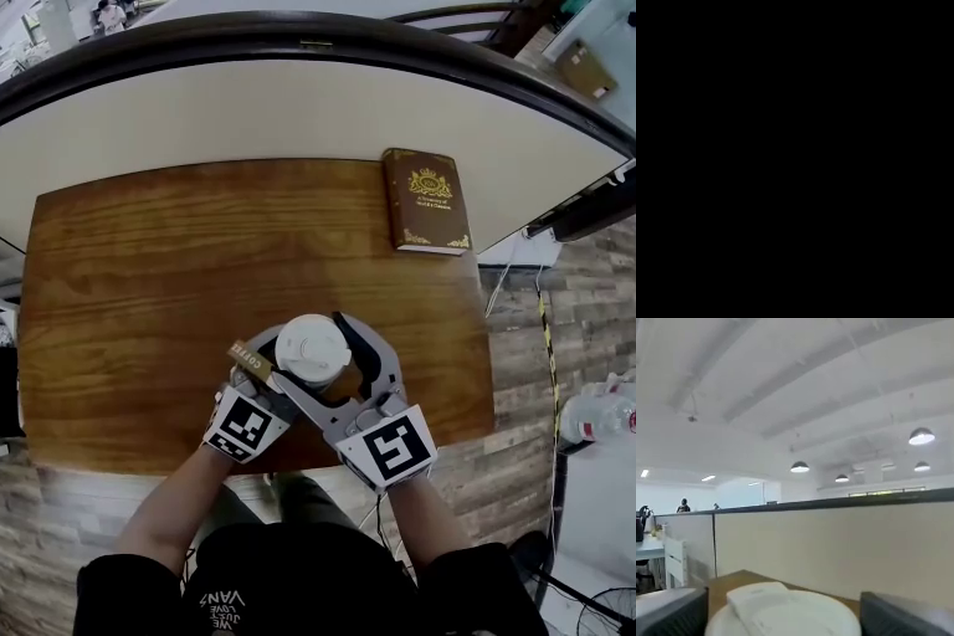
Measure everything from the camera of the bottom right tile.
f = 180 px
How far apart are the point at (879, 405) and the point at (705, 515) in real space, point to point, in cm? 436.5
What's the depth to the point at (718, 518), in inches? 35.1
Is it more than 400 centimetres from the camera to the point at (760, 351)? no
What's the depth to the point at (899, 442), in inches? 205.8
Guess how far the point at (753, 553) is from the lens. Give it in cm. 69.1
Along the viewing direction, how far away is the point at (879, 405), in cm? 400.2
